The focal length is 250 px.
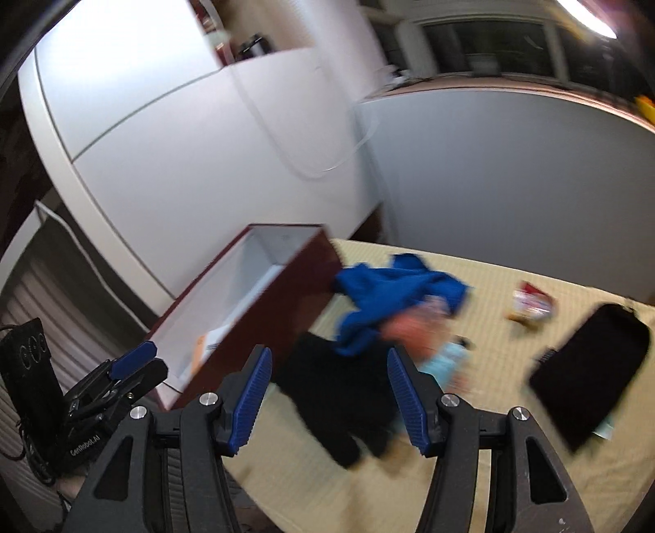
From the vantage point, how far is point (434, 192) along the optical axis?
2.030ft

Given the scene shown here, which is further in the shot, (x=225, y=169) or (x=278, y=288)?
(x=225, y=169)

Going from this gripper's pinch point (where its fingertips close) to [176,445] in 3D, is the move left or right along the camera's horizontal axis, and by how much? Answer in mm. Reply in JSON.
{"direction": "left", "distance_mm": 51}

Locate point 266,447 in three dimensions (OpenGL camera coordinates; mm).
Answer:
(-70, -185, -240)

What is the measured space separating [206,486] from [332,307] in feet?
1.047

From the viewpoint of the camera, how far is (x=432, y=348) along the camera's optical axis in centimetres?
21.4

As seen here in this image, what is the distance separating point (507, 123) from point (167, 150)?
646 millimetres

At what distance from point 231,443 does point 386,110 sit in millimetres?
689

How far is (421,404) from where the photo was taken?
72 mm

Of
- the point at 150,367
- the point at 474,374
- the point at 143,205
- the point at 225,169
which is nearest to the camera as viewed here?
the point at 150,367

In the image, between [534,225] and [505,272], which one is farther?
[534,225]

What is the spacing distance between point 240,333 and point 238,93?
421mm

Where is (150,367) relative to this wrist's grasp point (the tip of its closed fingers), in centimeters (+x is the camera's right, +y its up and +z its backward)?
(-12.5, -2.2, -0.9)

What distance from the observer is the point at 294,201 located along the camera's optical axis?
516 mm

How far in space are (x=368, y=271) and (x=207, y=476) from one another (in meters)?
0.281

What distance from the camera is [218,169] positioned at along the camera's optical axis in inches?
14.85

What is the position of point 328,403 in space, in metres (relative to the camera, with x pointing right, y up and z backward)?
(0.001, -0.121, -0.240)

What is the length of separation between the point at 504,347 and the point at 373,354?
0.142 metres

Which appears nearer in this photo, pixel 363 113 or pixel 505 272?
pixel 505 272

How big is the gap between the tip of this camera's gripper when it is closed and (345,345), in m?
0.126

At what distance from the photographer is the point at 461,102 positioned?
1.274 feet

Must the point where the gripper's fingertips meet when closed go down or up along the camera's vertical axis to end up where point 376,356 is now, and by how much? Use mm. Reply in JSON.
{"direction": "down", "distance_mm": 32}

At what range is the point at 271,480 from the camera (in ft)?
0.679

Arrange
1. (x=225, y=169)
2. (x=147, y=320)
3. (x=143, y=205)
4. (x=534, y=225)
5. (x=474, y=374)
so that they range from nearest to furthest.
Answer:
(x=474, y=374), (x=143, y=205), (x=147, y=320), (x=225, y=169), (x=534, y=225)

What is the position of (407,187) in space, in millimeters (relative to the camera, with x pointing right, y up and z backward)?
(226, 277, -663)

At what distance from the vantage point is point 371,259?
1.295 ft

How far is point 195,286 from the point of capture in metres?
0.381
